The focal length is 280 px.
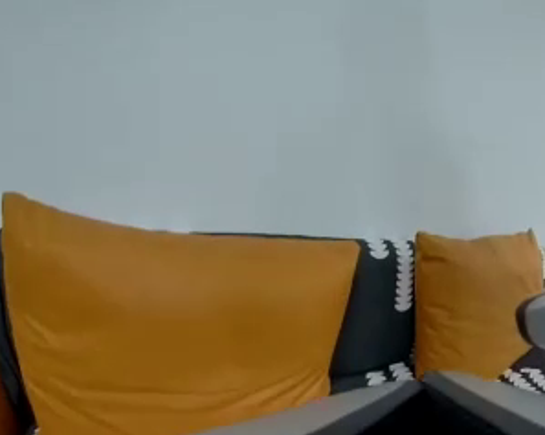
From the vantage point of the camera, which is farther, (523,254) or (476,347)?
(523,254)

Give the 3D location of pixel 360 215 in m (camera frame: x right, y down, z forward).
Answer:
(0.190, -0.006, 0.599)

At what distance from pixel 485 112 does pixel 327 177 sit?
1.576 feet

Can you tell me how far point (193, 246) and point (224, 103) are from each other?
0.285m

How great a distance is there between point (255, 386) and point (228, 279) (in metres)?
0.146

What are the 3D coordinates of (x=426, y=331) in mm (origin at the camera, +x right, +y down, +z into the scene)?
(273, 219, 436)

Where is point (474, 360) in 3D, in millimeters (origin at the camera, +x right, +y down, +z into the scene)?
(357, 280, 383)

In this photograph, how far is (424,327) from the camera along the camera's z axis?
44.1 cm

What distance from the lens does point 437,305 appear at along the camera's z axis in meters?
0.426

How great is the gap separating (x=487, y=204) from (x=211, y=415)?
0.817 m

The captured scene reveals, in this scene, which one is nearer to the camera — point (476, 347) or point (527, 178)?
point (476, 347)

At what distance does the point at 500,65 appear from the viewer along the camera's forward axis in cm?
54.2

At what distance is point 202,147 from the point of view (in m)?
0.546

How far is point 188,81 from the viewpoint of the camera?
520 millimetres

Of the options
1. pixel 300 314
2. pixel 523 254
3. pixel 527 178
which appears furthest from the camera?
pixel 527 178

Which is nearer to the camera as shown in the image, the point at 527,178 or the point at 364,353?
the point at 364,353

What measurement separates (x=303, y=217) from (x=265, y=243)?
0.647 feet

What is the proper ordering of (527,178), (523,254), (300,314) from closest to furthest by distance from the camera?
(300,314) < (523,254) < (527,178)

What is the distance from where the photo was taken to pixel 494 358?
38.1 cm

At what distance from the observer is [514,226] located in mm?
669

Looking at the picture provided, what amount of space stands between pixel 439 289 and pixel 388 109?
402 millimetres

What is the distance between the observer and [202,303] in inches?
14.06

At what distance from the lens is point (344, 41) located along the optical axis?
51.9 cm
